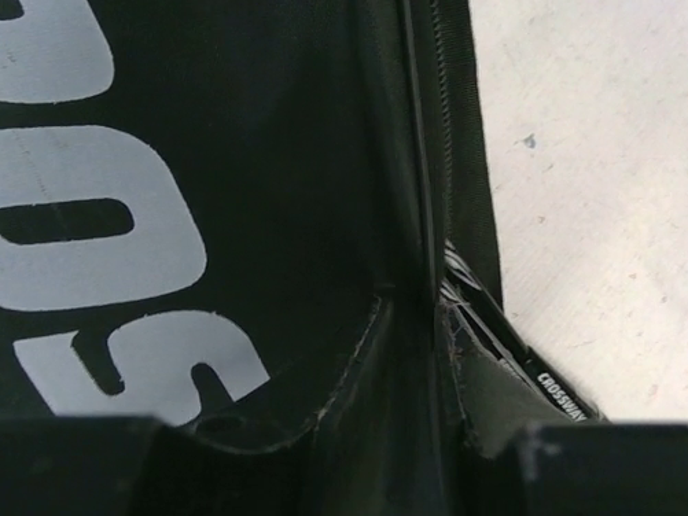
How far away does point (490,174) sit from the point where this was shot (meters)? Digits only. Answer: 0.204
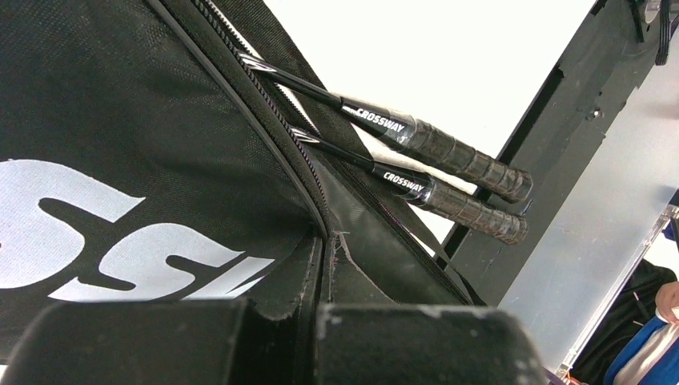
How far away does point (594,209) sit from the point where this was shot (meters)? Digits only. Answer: 0.456
